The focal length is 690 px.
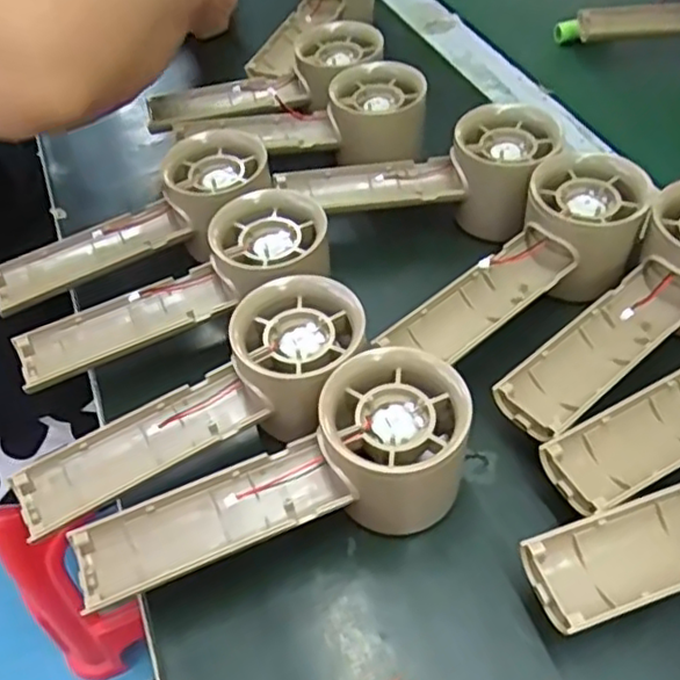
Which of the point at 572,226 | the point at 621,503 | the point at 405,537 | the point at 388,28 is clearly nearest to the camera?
the point at 621,503

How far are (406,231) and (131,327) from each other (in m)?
0.174

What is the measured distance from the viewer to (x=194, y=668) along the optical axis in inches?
10.20

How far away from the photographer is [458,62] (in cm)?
53.6

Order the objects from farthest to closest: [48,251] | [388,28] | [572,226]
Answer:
[388,28] > [48,251] > [572,226]

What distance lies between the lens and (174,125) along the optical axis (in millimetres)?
444

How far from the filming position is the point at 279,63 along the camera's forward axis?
1.612 ft

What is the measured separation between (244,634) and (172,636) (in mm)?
28

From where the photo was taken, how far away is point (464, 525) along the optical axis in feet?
0.945

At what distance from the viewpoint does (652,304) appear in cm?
32.0

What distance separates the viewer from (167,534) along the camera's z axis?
0.267 m

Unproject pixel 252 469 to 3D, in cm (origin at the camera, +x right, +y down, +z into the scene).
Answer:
(-3.5, 5.2, 27.6)

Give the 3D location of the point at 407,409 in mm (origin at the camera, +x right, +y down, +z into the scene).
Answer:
(27, 27, 271)

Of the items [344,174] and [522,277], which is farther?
[344,174]

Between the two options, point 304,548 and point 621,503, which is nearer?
point 621,503

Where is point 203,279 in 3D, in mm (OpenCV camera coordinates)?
(-69, -31, 349)

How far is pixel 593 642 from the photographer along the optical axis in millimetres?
257

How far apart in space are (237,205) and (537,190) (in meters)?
0.149

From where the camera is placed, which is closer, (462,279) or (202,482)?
(202,482)

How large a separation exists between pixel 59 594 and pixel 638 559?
0.728 meters

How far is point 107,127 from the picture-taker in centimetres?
47.9

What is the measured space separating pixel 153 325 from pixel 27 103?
0.379ft

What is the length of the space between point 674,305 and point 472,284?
92 millimetres
